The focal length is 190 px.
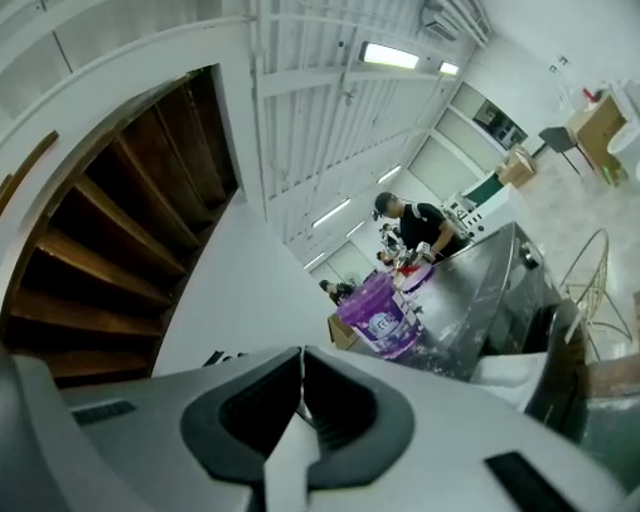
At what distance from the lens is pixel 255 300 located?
5.001 feet

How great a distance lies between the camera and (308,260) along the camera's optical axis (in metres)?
5.03

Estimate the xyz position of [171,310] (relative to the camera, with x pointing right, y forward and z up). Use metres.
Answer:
(-1.194, 1.254, -0.458)

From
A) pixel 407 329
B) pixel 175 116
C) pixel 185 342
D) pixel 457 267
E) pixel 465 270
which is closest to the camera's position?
pixel 407 329

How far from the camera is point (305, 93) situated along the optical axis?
1.57 metres

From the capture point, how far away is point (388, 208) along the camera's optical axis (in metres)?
1.54

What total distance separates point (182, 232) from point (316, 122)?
194.6 cm

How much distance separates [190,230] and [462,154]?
234.27 inches

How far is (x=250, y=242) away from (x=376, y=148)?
10.523ft

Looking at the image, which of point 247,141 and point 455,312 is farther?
point 247,141

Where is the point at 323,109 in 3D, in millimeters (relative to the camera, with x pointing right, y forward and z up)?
(68, 1892, 1714)

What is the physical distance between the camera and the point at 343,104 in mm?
2010

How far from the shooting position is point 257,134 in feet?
4.42

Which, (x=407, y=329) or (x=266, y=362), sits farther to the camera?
(x=407, y=329)

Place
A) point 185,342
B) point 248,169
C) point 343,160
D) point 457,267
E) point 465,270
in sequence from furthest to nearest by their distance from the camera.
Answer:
point 343,160 → point 248,169 → point 185,342 → point 457,267 → point 465,270

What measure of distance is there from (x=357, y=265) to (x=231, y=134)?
4592mm

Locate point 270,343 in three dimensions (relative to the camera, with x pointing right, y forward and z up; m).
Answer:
(-0.392, 1.421, -0.711)

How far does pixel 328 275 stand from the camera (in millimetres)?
5368

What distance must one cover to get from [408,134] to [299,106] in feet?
10.76

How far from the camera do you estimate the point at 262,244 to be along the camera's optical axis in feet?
5.73

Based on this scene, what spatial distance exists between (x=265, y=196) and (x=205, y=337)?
160.9 cm

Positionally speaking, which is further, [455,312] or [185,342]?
[185,342]

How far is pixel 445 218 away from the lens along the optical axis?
4.444 ft
